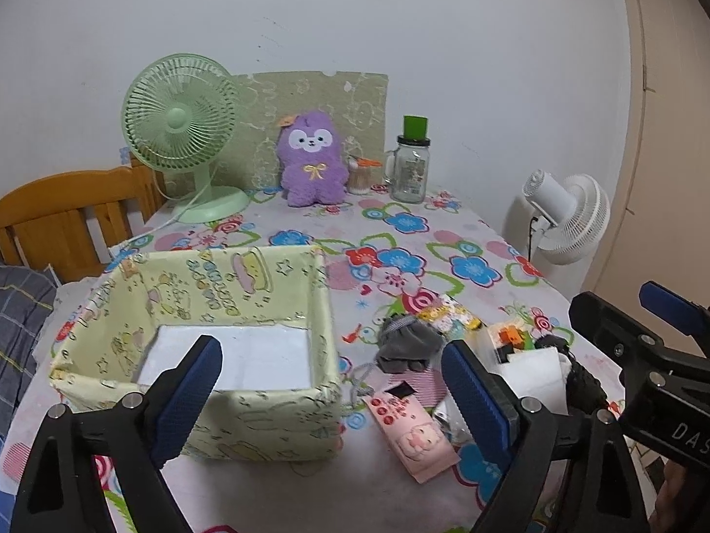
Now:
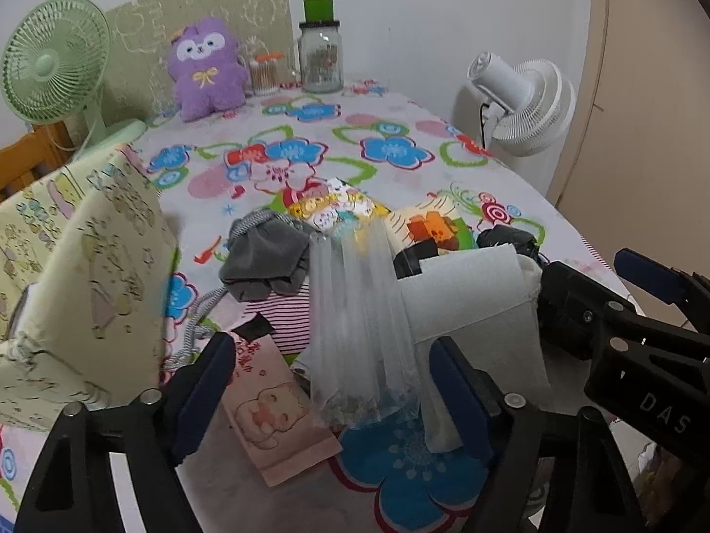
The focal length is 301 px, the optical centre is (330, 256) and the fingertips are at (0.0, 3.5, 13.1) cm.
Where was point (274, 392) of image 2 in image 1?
[421, 428]
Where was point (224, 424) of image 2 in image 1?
[384, 449]
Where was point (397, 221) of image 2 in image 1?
[493, 331]
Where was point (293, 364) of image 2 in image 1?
[435, 411]
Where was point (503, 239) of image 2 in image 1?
[550, 343]
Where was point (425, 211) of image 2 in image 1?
[508, 325]
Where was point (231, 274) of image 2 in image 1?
[393, 355]
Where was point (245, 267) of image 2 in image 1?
[403, 351]
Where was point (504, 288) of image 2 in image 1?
[550, 371]
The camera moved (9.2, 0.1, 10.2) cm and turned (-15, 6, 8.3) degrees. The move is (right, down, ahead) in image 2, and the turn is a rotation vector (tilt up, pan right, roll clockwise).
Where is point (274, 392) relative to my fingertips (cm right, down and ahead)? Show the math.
Match in image 1: (421, 428)
Lens distortion: too large to triangulate
Estimated depth ≈ 13.5 cm
Right of the camera ≈ -2.7 cm
Down from the camera ≈ 6.6 cm
Offset = (right, down, depth) - fingertips = (-2.7, 6.6, 13.5) - (0.0, 3.5, 13.1) = (-2.7, 3.1, 0.4) cm
Is that point where the fingertips would close? no
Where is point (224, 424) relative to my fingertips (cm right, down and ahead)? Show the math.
Match in image 1: (384, 449)
Lens distortion: too large to triangulate
Estimated depth ≈ 13.1 cm
Right of the camera ≈ -5.5 cm
Down from the camera ≈ 8.7 cm
Offset = (right, down, depth) - fingertips = (-5.5, 8.7, 13.1) - (0.0, 3.5, 13.1) = (-5.5, 5.2, 0.0) cm
Is that point where the fingertips would close? no
